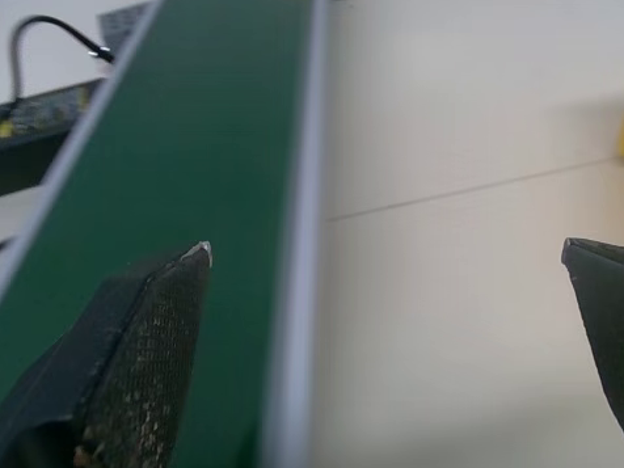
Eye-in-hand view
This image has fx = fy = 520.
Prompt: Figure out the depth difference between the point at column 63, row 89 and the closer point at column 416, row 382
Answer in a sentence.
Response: It's 14.2 centimetres farther away.

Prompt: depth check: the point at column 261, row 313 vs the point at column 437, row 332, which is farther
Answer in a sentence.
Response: The point at column 437, row 332 lies farther out.

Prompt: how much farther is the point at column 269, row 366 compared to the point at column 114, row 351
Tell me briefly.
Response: by 5.8 centimetres

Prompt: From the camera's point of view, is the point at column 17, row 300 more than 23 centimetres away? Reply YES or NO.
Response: NO

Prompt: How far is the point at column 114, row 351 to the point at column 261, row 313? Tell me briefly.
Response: Around 6.9 centimetres, point to point.

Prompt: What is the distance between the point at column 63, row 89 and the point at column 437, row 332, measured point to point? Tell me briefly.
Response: Roughly 27.3 centimetres.

